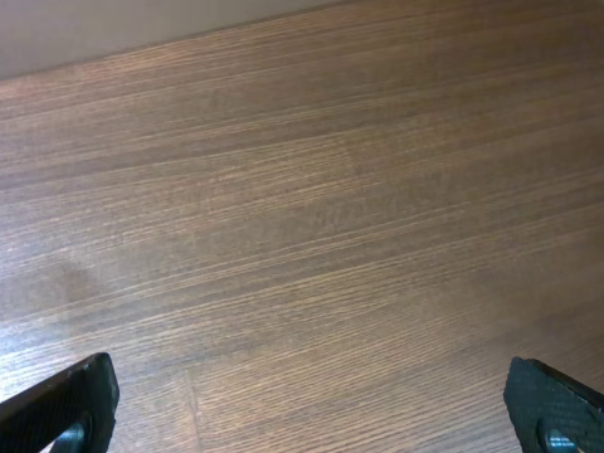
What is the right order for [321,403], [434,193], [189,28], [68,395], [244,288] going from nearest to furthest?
[68,395] < [321,403] < [244,288] < [434,193] < [189,28]

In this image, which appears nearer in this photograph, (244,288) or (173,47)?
(244,288)

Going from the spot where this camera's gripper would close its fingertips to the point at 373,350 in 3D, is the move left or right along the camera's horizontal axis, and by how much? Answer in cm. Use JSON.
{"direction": "right", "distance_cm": 4.9}

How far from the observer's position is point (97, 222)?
33.5 centimetres

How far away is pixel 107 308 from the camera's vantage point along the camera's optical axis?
31.4 cm

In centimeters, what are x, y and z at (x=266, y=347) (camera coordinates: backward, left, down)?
(-30.7, 2.6, 9.1)

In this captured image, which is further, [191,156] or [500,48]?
[500,48]

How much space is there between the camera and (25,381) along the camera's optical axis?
0.298m

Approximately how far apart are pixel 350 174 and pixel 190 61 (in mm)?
185

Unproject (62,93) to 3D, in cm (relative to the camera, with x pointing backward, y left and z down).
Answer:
(-37.1, 21.3, -11.8)

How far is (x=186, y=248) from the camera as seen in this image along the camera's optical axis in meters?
0.329

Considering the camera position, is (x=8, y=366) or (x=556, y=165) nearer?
(x=8, y=366)

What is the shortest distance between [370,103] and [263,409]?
0.896ft

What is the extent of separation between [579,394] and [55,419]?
9.4 cm

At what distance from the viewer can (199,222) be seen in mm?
336

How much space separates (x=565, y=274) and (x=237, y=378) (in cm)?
27.7

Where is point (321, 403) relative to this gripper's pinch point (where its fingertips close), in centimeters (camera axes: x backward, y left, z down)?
(-20.1, -1.0, 9.4)

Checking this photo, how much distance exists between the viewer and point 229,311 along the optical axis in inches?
12.39

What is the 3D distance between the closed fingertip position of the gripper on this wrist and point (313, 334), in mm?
221

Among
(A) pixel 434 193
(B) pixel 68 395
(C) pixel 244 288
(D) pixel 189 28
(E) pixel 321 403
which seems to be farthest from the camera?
(D) pixel 189 28

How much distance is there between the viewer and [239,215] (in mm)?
339

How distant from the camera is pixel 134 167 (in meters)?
0.350

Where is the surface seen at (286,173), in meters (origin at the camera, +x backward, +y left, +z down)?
(-0.351, 0.013, -0.046)

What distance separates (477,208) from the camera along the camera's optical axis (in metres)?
0.345

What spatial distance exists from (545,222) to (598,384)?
0.133 meters

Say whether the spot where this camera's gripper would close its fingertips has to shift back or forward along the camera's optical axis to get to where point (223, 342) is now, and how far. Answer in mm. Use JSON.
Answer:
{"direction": "forward", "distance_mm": 213}

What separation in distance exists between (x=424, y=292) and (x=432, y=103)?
0.178 meters
